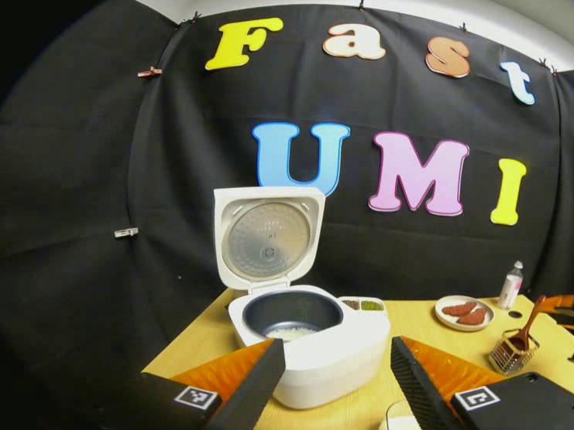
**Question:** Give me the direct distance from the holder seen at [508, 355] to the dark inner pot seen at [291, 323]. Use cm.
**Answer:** 54.2 cm

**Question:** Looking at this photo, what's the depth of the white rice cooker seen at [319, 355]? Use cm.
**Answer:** 30.0 cm

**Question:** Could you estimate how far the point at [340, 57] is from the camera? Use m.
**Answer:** 0.729 m

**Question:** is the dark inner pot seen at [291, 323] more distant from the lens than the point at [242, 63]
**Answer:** no

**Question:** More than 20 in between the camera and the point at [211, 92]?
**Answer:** yes

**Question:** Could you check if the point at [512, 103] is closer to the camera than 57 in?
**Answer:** yes

